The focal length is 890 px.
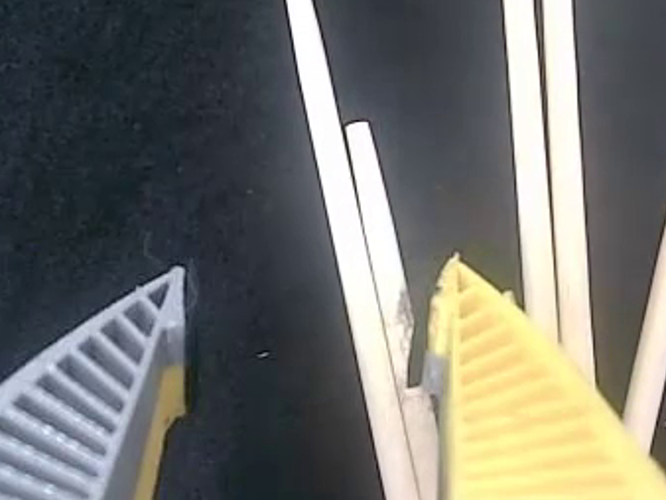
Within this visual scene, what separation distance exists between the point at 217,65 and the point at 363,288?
51 mm

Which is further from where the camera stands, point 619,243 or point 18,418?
point 619,243

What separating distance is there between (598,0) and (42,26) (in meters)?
0.11

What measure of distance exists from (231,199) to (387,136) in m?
0.03

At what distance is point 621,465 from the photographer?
9.4 centimetres

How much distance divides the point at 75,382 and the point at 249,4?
0.09 meters

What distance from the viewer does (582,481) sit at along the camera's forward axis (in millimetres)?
93

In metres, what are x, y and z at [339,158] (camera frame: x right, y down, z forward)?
(0.001, -0.017, 0.170)

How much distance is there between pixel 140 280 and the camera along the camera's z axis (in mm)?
163

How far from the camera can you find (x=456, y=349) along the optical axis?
0.12m

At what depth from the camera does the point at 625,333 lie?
6.73 inches

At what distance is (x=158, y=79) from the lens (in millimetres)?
169

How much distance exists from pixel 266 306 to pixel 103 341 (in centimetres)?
5.6

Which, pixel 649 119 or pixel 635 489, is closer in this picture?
pixel 635 489

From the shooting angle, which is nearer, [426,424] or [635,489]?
[635,489]

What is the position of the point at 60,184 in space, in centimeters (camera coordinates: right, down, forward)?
(-5.1, -1.2, 16.4)

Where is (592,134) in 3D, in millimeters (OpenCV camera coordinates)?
(50, -23, 176)

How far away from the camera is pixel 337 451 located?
0.16 m

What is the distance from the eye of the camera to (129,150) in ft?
0.55

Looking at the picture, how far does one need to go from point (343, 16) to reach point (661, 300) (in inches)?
3.18

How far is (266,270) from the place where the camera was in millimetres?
166
